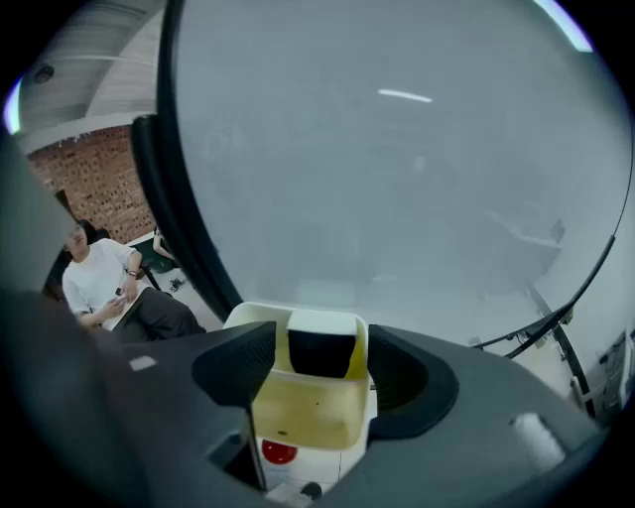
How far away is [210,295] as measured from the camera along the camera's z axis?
0.13m

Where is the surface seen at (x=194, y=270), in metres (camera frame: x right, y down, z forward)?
(-0.109, 0.017, 0.110)

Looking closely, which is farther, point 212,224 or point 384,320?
point 384,320

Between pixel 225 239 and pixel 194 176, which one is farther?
pixel 225 239

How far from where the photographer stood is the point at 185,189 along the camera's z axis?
0.259ft

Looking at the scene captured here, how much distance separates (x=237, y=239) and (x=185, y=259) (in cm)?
5.7

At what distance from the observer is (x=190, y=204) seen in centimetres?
8.6

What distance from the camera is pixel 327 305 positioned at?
130 millimetres

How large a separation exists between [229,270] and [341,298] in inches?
3.93

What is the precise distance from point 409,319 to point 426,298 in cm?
3.5

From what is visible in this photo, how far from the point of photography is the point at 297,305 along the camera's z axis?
13.4cm

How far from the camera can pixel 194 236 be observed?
100mm

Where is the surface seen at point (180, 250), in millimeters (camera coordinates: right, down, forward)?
(-113, -1, 97)

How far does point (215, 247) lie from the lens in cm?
10.6

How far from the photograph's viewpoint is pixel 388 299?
11.9 cm

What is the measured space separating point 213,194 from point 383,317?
0.575 ft

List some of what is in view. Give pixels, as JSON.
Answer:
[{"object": "pale yellow box", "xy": [309, 416]}, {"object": "eraser", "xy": [322, 354]}]

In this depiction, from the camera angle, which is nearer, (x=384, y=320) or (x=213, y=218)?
(x=213, y=218)
